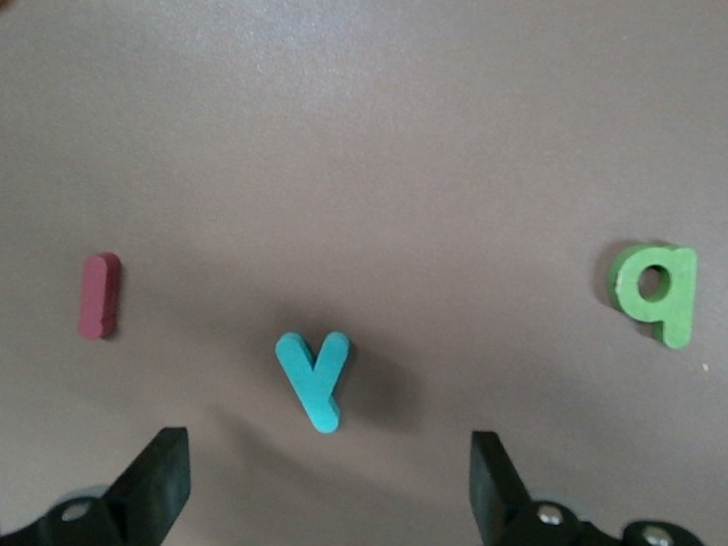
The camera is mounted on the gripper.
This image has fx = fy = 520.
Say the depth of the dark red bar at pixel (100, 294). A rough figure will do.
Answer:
Depth: 17 cm.
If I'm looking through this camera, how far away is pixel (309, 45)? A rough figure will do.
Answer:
The camera is 16 cm from pixel (309, 45).
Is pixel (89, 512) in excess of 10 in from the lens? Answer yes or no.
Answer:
No
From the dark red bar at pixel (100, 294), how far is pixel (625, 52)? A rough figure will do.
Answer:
Roughly 18 cm in a straight line.
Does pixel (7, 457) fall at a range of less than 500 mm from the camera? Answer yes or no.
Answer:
Yes
